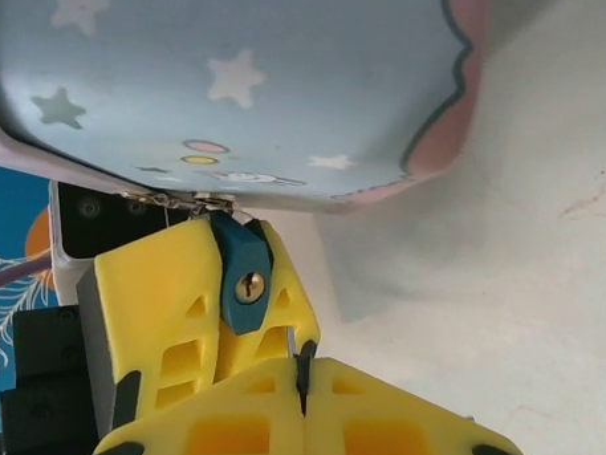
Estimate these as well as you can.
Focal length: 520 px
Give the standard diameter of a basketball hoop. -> 18 inches (about 46 cm)
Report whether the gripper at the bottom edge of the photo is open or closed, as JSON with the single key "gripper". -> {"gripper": "closed"}
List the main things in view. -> pale blue starry case, yellow gripper fingers, teal part with brass centre, pale surface
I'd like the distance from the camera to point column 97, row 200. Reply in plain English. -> It's roughly 20.2cm from the lens.
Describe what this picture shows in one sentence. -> Yellow gripper fingers hold a teal piece with a round brass centre beside a pale blue, star-patterned case with a pink edge.
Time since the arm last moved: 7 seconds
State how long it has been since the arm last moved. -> 7 seconds
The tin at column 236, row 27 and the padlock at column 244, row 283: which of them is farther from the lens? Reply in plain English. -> The padlock.
